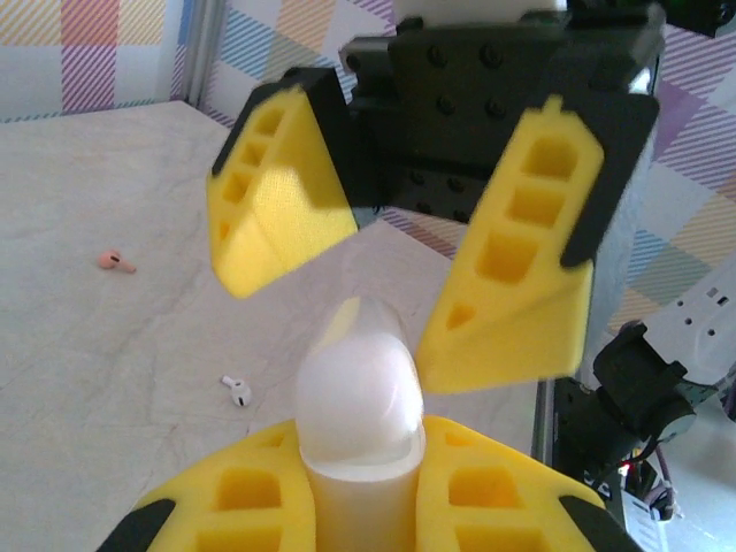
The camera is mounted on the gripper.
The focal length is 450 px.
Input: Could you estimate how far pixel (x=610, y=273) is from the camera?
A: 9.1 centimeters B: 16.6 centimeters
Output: A
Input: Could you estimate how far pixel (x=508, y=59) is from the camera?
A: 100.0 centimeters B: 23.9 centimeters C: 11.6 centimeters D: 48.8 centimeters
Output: C
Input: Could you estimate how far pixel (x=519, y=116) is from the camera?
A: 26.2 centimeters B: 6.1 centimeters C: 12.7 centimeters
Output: C
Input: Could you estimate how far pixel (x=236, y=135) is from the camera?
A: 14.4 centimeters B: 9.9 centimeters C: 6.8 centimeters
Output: A
